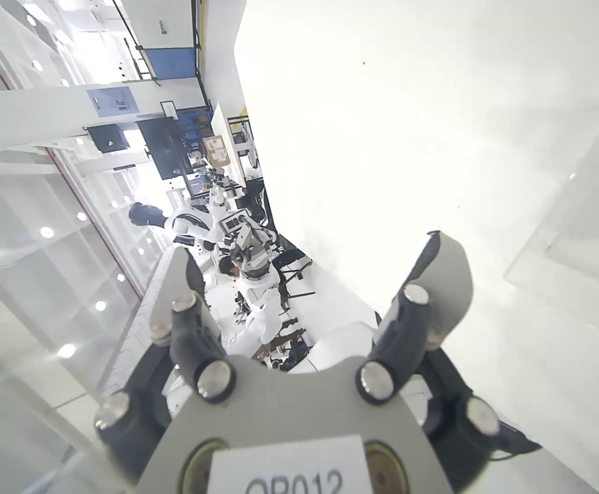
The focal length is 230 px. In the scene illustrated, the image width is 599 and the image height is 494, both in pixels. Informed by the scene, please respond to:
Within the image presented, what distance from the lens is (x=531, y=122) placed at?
5.38 inches

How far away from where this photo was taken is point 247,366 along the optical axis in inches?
2.39

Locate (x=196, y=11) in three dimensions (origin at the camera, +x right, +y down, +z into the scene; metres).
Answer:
(-1.538, -3.230, 3.004)

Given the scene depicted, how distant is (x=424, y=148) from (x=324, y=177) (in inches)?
7.85

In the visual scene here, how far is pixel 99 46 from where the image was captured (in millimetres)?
3796

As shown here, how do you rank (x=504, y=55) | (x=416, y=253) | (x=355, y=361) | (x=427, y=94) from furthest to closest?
(x=416, y=253)
(x=427, y=94)
(x=504, y=55)
(x=355, y=361)

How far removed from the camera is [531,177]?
5.73 inches

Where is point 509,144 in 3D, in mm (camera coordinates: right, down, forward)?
(147, -65, 150)

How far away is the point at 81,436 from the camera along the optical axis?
2.964 metres

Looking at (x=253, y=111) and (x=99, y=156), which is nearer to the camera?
(x=253, y=111)

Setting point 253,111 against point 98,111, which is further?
point 98,111

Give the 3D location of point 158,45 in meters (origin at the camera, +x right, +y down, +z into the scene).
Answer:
(-2.384, -3.146, 3.433)

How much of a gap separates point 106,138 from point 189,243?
4.500m

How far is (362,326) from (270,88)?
66.5 centimetres

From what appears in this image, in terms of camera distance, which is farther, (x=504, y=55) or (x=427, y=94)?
(x=427, y=94)

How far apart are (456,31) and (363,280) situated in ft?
1.067

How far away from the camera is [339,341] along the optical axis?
586mm

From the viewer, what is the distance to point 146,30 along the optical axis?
3106mm

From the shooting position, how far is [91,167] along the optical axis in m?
4.547

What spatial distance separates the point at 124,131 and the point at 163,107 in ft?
3.647

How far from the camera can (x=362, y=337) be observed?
58.6 centimetres

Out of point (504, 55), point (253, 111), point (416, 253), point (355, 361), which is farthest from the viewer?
point (253, 111)

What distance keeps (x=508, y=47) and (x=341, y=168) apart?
0.213m
